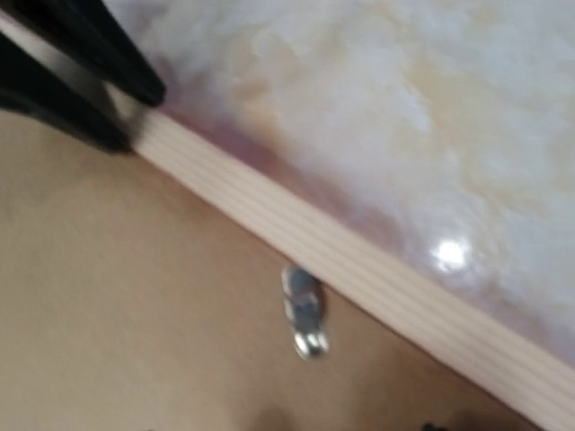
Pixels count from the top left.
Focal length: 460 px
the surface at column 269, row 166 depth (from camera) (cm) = 14
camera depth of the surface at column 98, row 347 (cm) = 14
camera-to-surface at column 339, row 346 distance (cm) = 12
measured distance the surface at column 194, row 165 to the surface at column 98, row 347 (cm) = 7
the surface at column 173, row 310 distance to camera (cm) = 14
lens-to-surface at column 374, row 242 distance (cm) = 12
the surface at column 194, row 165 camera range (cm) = 13
